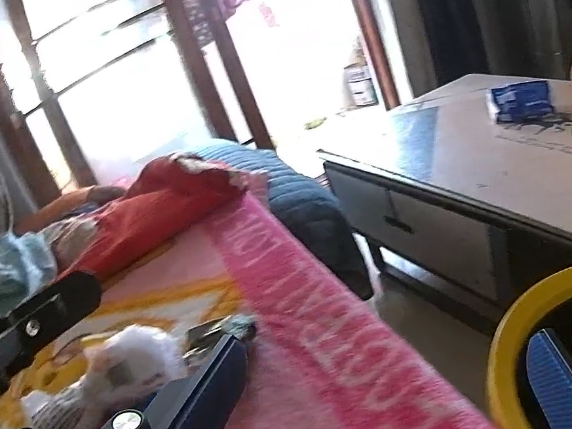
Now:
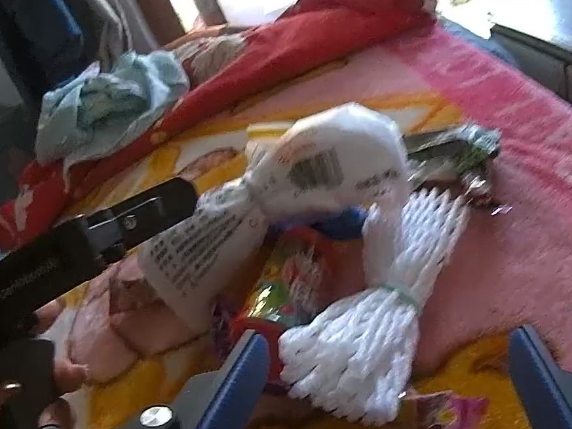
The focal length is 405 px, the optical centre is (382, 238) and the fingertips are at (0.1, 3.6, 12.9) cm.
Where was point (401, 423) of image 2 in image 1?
out of view
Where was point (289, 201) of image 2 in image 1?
[109, 395]
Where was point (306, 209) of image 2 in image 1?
[120, 398]
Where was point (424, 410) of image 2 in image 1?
out of view
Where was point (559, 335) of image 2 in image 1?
out of view
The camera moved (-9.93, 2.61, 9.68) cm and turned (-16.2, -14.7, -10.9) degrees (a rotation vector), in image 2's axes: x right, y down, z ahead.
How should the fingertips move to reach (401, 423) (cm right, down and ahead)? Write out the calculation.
In image 1: out of view, so can't triangulate
Depth by eye ≈ 13.9 cm
Right of the camera ≈ 0.7 cm
Down from the camera ≈ 6.9 cm
From the fingertips = (right, down, depth) - fingertips = (0.7, 6.9, 13.9) - (0.1, 3.6, 12.9) = (0.6, 3.3, 1.0) cm
Between the fingers? no
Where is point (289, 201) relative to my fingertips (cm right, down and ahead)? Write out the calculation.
In image 1: (109, 395)
Lens distortion: too large to triangulate
Depth by eye ≈ 20.0 cm
Right of the camera = (x - centre x) * depth / focal length = (289 - 382) * 20.0 / 405 = -4.6 cm
Down from the camera = (y - centre y) * depth / focal length = (201 - 238) * 20.0 / 405 = -1.8 cm
From the fingertips = (right, down, depth) - fingertips = (-4.6, -1.8, 20.0) - (0.1, 3.6, 12.9) = (-4.7, -5.4, 7.1) cm
Between the fingers? no
